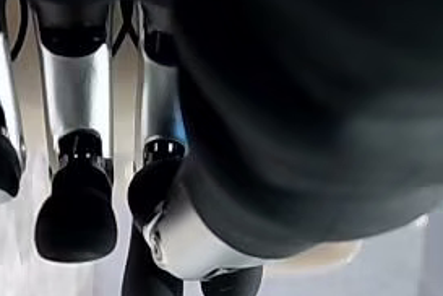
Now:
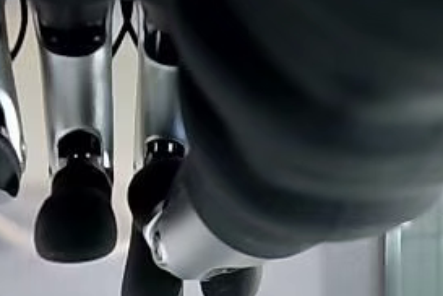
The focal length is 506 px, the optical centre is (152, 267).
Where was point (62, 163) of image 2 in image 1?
on the gripper
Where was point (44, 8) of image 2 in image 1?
on the gripper
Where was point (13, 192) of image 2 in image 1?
on the gripper
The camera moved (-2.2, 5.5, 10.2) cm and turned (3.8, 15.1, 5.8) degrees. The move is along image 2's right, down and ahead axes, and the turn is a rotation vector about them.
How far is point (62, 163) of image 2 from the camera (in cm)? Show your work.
Same point in image 1: it moves with the camera, so can't triangulate
Estimated depth ≈ 15.2 cm
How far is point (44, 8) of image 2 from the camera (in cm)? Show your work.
Same point in image 1: it moves with the camera, so can't triangulate
Estimated depth ≈ 13.5 cm
